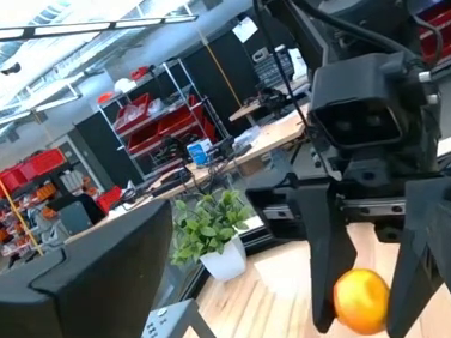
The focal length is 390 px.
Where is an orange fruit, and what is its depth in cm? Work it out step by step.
Position in the image: (360, 291)
Endpoints: (361, 269), (361, 333)
Span in pixels = 333 - 269 = 64 px
Physical span ~ 2.9 cm
Distance = focal length * physical span / span in pixels = 390 * 2.9 / 64 = 17.7 cm
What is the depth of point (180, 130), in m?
5.025
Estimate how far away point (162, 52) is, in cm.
489.9
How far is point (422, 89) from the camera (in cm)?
21.0
